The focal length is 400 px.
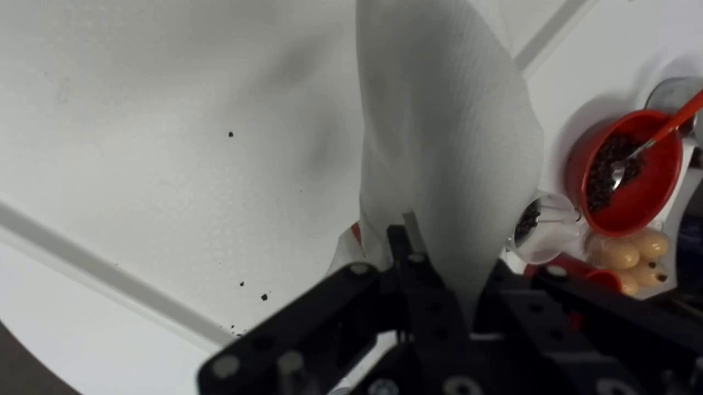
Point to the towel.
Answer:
(450, 125)

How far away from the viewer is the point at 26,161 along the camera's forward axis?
0.337m

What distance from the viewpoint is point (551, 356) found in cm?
8.3

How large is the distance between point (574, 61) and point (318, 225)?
1.199 feet

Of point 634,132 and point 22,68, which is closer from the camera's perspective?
point 22,68

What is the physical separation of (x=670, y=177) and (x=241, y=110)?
1.837ft

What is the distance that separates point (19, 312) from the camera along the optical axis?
1.216 feet

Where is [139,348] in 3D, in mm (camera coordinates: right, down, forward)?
(-219, 155, 416)

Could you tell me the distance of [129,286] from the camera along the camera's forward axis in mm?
394

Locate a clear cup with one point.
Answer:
(550, 244)

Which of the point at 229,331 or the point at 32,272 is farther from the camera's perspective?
the point at 229,331

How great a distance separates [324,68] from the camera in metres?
0.396

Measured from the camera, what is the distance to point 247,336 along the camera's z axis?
9.1 centimetres

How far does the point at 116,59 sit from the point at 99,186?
0.112m

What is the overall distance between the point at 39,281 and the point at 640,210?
28.19 inches

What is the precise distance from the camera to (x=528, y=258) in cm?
52.1

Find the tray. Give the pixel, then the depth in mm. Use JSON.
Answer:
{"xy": [165, 181], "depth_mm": 377}

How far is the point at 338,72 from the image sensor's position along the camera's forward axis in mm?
401

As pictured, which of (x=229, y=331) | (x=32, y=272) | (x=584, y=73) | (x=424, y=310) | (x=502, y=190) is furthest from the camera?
(x=584, y=73)

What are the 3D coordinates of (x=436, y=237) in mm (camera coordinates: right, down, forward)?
(28, 13, 133)
